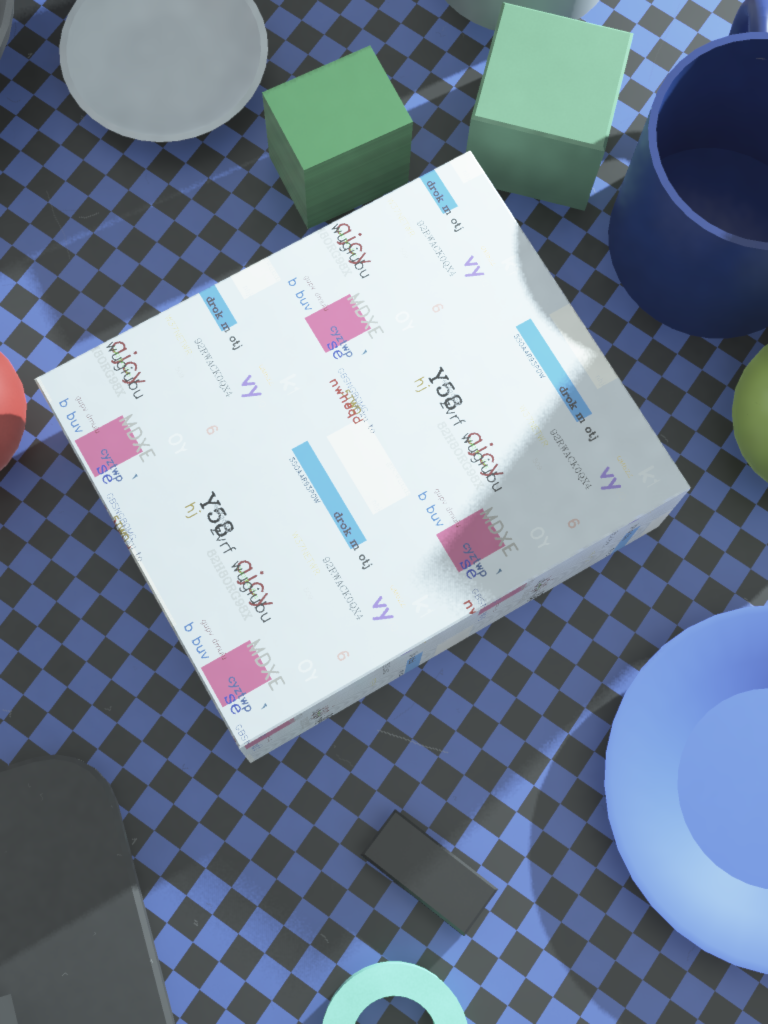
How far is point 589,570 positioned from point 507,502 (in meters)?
0.07

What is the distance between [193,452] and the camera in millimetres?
546

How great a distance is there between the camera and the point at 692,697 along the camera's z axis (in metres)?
0.58

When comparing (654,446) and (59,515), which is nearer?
(654,446)

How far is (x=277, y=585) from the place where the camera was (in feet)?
1.75

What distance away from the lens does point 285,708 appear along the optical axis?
523 millimetres

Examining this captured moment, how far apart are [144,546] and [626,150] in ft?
0.93

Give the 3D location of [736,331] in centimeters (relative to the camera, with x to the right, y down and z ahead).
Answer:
(14.9, -7.6, 62.1)

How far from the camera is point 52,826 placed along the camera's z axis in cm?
56.1

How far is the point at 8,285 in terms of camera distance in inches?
24.68

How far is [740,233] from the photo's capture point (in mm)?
635

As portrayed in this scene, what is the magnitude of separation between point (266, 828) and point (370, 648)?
96mm

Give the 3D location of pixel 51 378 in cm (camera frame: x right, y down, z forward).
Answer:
(-12.5, -5.0, 55.2)

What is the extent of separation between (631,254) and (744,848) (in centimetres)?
24.3

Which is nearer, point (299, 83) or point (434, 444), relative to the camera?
point (434, 444)

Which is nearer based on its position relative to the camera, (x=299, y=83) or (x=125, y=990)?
(x=125, y=990)

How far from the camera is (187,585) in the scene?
53.3 cm
